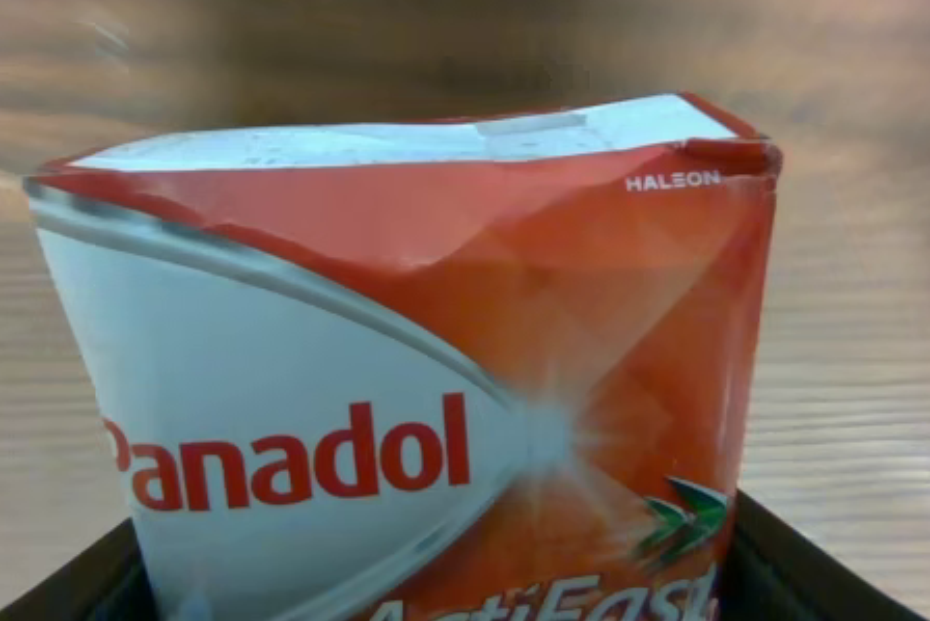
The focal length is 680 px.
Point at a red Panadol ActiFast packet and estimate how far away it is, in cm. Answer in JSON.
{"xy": [416, 316], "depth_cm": 5.9}
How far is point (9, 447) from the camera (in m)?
0.15
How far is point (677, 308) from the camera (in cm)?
6.3
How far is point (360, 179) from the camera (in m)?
0.06
